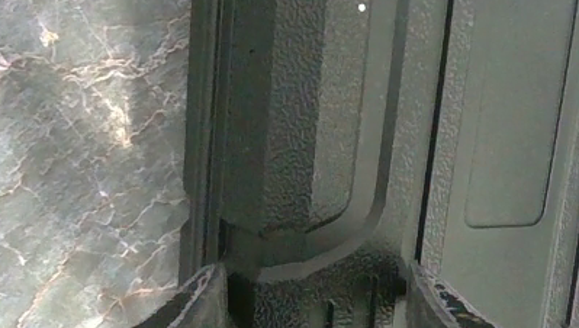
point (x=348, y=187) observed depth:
13.9cm.
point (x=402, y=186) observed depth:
14.5cm.
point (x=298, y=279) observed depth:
13.6cm.
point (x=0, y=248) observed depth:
16.9cm.
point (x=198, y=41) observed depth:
16.4cm.
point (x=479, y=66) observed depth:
15.0cm.
